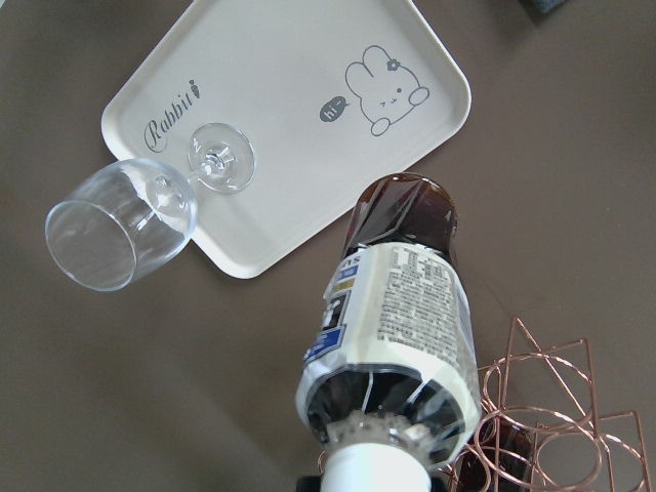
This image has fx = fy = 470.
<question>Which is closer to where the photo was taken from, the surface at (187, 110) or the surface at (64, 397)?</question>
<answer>surface at (187, 110)</answer>
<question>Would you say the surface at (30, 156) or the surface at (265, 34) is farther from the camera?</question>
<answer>surface at (30, 156)</answer>
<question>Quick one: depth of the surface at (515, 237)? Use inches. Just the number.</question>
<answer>17.1</answer>
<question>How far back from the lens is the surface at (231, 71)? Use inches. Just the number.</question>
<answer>16.7</answer>
